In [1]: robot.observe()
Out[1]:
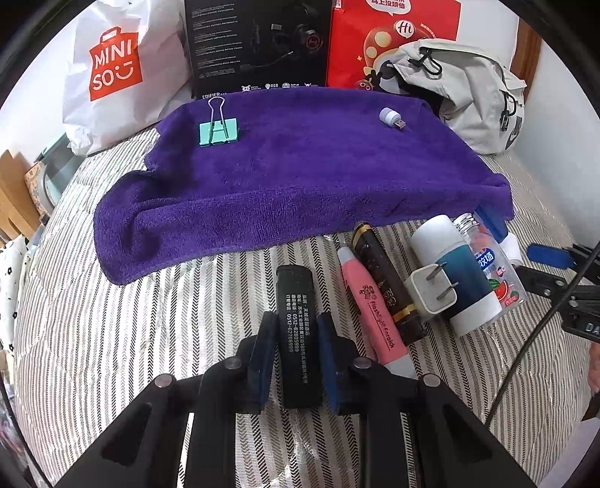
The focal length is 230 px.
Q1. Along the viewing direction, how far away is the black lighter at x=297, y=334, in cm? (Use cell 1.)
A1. 11.3 cm.

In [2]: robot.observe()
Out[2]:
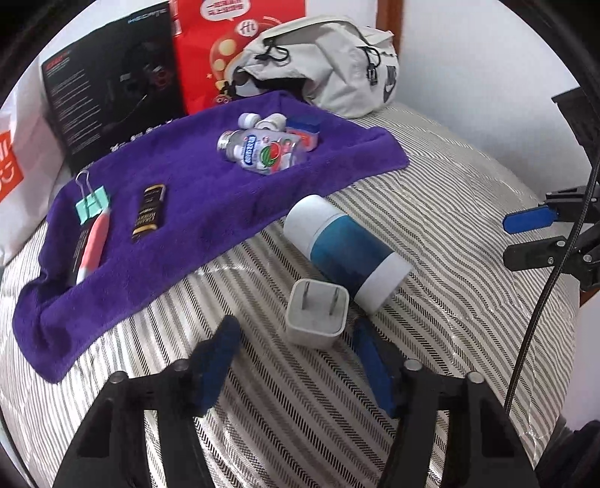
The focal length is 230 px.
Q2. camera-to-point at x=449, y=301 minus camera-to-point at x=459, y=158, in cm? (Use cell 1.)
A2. -9.4 cm.

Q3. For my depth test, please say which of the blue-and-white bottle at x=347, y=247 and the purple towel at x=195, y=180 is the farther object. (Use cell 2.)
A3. The purple towel.

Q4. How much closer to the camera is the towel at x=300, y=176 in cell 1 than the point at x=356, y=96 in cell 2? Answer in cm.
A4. 8.6 cm.

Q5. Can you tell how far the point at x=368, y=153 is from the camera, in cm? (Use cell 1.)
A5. 20.8 cm.

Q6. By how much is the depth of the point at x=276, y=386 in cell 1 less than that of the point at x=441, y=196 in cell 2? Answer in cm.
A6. 9.0 cm.

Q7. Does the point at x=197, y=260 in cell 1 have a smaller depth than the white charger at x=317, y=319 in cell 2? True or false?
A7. False.

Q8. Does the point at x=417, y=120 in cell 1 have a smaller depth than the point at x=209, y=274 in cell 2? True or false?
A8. False.

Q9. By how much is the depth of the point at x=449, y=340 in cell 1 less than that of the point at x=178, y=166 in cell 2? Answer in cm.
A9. 9.4 cm.

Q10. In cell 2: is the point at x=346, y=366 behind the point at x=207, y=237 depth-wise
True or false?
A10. False.

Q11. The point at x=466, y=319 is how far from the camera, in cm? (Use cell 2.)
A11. 12.1 cm.

